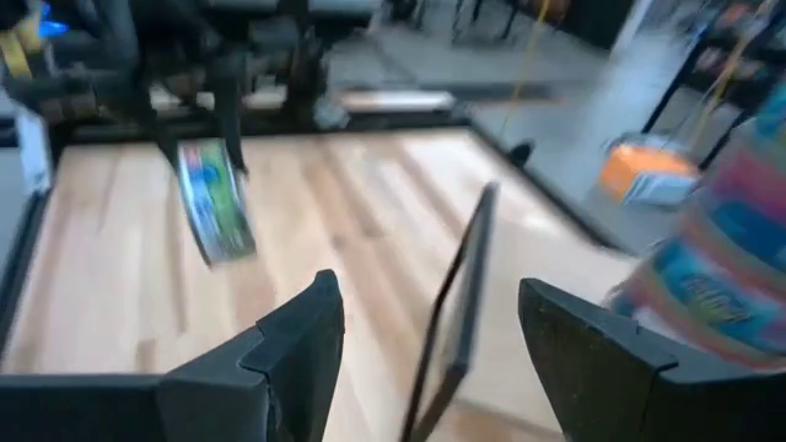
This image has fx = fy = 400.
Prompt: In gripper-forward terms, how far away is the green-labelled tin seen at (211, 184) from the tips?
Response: 16.7 centimeters.

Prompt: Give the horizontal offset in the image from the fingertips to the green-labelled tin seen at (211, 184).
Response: Left: 13.9 centimeters.

